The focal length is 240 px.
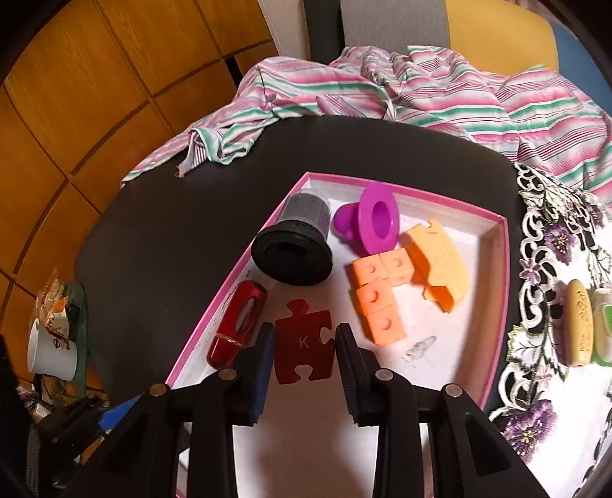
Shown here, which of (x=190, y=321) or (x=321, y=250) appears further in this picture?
(x=190, y=321)

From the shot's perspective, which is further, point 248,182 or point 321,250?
point 248,182

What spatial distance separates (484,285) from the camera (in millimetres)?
137

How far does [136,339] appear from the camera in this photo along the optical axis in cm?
21.3

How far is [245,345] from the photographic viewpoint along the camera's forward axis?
15.9 cm

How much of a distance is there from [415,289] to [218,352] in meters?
0.148

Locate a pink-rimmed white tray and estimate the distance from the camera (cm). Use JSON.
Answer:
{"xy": [493, 230], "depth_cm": 14.1}

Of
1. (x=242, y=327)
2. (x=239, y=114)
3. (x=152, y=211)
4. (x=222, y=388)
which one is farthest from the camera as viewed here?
(x=239, y=114)

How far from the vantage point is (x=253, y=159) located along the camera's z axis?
0.323 m

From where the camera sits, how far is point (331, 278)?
0.181 meters

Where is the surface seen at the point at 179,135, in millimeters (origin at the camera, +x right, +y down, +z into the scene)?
(-375, -394, 550)

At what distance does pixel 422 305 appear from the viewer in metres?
0.150

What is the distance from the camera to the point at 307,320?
12.2 centimetres

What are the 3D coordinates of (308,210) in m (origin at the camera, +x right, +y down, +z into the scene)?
(0.003, -0.041, 0.165)

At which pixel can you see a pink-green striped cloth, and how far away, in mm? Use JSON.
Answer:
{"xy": [421, 84], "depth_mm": 347}

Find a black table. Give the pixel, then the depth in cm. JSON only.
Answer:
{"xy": [172, 230], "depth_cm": 29.3}

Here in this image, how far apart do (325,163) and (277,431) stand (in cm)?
28.1

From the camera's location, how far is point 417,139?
0.843 ft

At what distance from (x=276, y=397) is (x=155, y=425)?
0.356 ft

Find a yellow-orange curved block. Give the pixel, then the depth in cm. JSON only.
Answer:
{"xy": [440, 264], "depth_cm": 13.5}

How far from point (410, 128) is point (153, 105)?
0.826 metres

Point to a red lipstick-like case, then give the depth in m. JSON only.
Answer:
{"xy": [237, 324], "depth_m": 0.160}

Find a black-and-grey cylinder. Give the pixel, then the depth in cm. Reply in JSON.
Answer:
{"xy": [295, 249], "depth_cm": 16.4}
